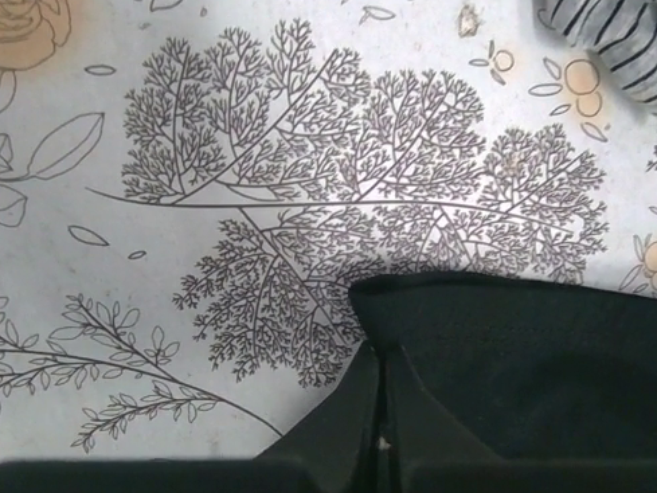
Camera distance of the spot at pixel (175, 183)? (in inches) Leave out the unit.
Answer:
5.6
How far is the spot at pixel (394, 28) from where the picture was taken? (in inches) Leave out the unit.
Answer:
5.8
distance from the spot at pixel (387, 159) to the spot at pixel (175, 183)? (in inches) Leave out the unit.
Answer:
2.1
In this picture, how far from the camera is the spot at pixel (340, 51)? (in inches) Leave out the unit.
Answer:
5.7
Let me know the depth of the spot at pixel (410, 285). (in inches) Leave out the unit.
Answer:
6.0
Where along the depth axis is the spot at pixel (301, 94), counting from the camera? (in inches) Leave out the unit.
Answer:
5.7
